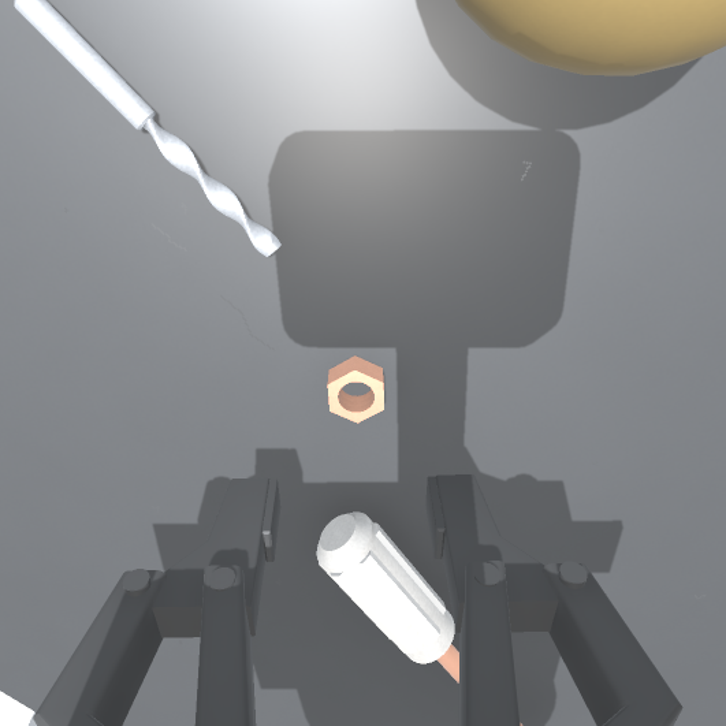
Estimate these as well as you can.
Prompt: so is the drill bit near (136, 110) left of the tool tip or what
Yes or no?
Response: yes

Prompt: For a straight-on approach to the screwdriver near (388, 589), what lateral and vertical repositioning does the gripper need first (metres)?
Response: 0.010 to the right and 0.037 down

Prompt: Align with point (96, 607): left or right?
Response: left

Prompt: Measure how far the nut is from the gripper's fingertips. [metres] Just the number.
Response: 0.021

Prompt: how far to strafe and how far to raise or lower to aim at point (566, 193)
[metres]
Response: 0.043 to the right and 0.060 up

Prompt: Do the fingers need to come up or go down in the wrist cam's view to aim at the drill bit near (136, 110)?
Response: up

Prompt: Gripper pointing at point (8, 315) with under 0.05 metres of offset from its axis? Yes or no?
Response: no

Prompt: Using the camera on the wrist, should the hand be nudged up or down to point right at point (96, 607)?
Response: down

